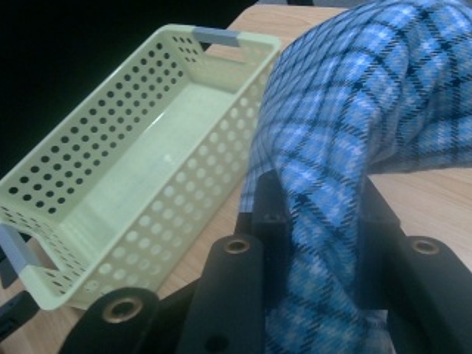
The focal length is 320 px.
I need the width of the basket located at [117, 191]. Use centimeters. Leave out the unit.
29.0
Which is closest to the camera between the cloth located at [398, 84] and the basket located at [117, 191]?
cloth
